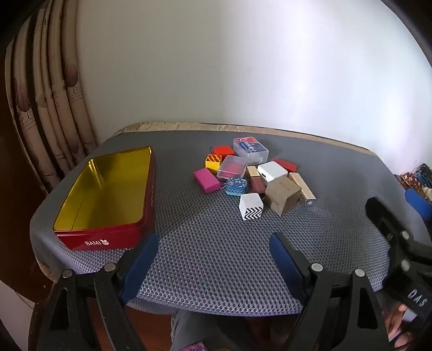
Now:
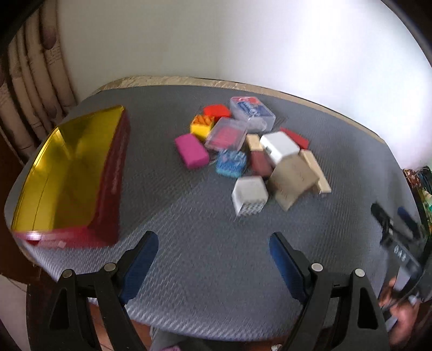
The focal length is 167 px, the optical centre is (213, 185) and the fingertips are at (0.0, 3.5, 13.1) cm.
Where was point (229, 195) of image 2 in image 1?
[236, 208]
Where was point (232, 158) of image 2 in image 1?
[237, 182]
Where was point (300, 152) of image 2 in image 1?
[289, 175]
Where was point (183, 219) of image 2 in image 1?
[203, 226]
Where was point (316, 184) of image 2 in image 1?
[302, 195]
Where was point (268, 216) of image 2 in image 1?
[266, 220]
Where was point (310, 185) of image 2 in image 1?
[297, 197]
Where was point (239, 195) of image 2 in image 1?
[243, 206]
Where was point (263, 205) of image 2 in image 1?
[261, 211]
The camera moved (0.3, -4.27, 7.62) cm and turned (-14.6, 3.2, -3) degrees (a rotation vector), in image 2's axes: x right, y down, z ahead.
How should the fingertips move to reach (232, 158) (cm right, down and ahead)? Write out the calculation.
In image 1: (237, 182)
Lens distortion: small
Corrected for the turn = (237, 182) rotated by (14.6, -3.2, 3) degrees = (229, 140)
Disparity in y = 140 - 158 = -18 px
Pixels from centre = 140 - 185 = -45 px
Depth = (focal length · move down - pixels from centre · move ahead) / disparity = (167 · (-4.27) - (-45) · 7.62) / (-18) = (-713.09 - (-342.9)) / (-18) = -370.19 / (-18) = 20.6 cm
Right of the camera = (x - centre x) · depth / focal length = (232 - 213) · 20.6 / 167 = 2.3 cm
Down from the camera = (y - centre y) · depth / focal length = (158 - 185) · 20.6 / 167 = -3.3 cm
From the fingertips = (right, down, depth) - fingertips = (2.3, -3.3, 20.6) - (0.0, 3.5, 13.1) = (2.3, -6.8, 7.5) cm
Between the fingers? no
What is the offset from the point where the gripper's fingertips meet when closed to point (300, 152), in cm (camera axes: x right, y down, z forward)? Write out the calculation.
In image 1: (289, 175)
Lens distortion: too large to triangulate
Estimated depth ≈ 23.4 cm
Right of the camera ≈ 13.8 cm
Down from the camera ≈ -5.2 cm
From the fingertips = (right, down, depth) - fingertips = (13.8, -5.2, 23.4) - (0.0, 3.5, 13.1) = (13.8, -8.7, 10.3) cm
Between the fingers? no
